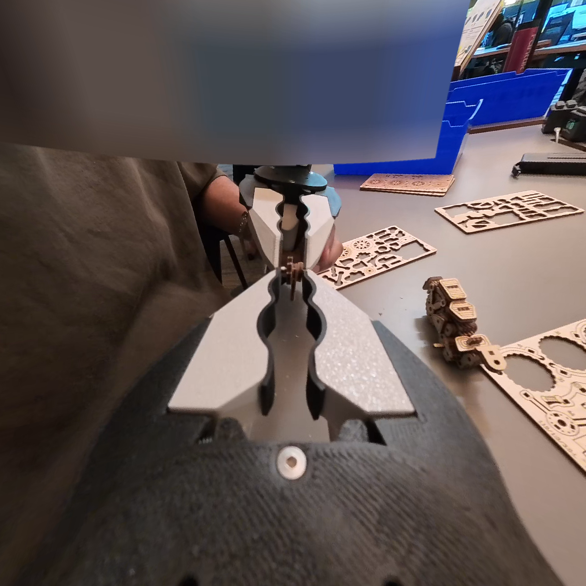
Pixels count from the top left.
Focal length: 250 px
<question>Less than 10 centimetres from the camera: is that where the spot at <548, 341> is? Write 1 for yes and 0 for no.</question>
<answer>0</answer>
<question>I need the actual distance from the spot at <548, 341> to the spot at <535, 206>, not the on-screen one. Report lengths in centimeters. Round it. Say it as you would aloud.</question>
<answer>twenty-eight centimetres</answer>
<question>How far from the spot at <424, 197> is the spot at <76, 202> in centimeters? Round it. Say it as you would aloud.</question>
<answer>fifty-one centimetres</answer>
